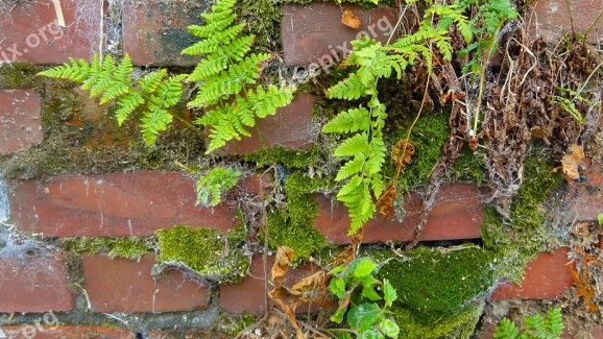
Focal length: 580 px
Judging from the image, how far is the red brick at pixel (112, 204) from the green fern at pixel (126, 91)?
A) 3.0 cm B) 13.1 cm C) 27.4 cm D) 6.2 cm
B

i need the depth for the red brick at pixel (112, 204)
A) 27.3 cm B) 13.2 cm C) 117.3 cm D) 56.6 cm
D

